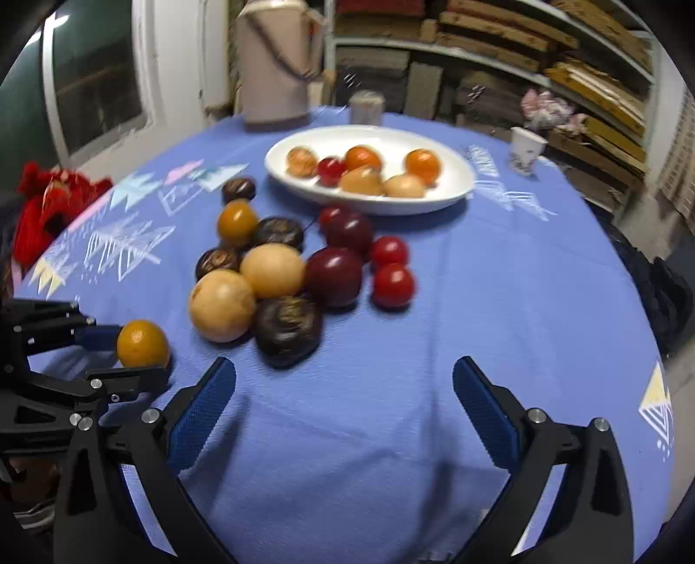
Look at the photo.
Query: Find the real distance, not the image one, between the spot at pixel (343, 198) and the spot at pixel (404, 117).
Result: 22.0 inches.
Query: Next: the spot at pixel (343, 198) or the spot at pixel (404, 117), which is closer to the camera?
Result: The spot at pixel (343, 198).
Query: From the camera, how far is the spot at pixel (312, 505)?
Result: 3.8 inches.
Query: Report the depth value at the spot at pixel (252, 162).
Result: 14.3 inches.
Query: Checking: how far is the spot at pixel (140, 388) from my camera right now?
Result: 4.3 inches.
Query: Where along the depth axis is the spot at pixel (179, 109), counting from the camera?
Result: 40.7 inches.
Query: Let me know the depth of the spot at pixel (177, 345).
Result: 6.1 inches.
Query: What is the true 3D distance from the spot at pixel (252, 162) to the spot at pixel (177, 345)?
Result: 12.3 inches.
